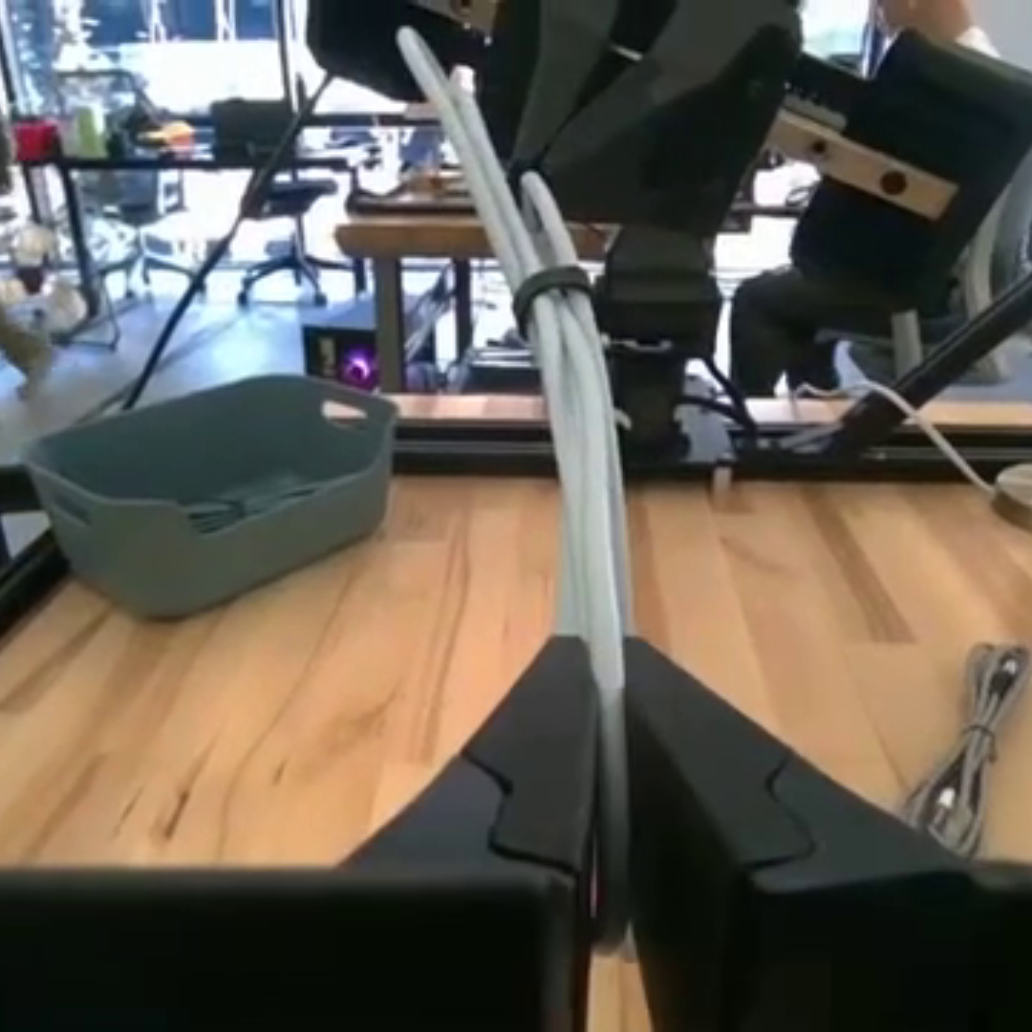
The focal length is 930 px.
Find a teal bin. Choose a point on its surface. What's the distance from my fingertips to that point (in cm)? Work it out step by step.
Where the fingertips would meet: at (602, 687), depth ≈ 11.0 cm
Teal bin: at (219, 485), depth ≈ 64.8 cm
Forward = object depth − fingertip depth = 64.8 − 11.0 = 53.8 cm
Right of the fingertips ≈ -21.7 cm
Down from the fingertips ≈ -4.7 cm
Straight-line distance = √(forward² + right² + down²) = √(53.8² + (-21.7)² + (-4.7)²) = 58.2 cm
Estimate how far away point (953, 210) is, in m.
0.23
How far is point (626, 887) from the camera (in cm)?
9.0
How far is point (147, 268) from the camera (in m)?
4.17
